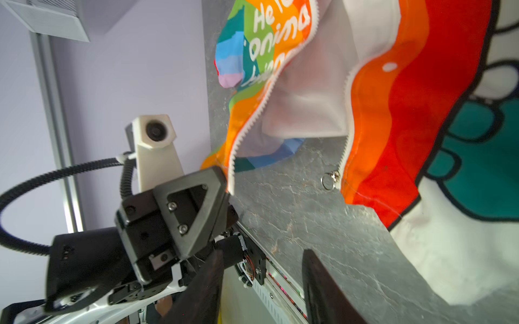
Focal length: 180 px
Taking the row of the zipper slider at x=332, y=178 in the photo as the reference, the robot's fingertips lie below it.
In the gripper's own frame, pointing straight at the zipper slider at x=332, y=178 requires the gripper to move down.
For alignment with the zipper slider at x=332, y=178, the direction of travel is right.
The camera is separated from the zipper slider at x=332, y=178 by 21.8 centimetres.
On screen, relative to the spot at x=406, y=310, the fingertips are higher.
